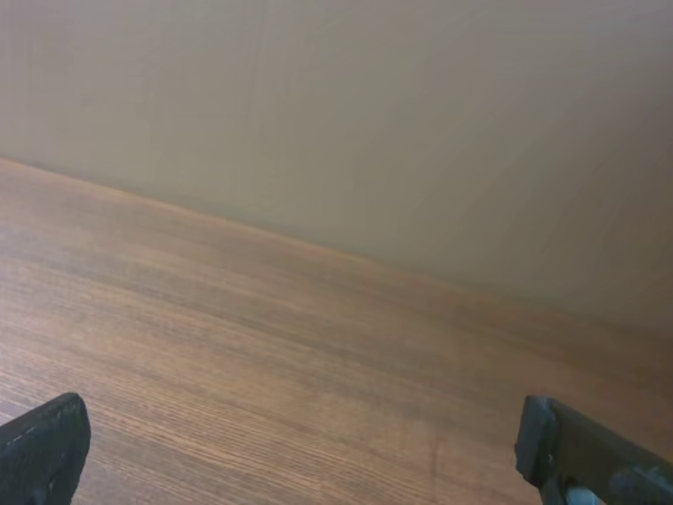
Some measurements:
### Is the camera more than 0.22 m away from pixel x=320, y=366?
yes

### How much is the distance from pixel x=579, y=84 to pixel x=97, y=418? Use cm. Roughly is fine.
Best guess: 59 cm.

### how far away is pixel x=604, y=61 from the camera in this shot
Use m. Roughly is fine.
About 0.52 m from the camera.

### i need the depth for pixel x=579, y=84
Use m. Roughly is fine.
Roughly 0.54 m from the viewpoint.

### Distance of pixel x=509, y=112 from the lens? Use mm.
Looks like 560 mm.

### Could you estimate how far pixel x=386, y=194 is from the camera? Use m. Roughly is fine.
Approximately 0.62 m.

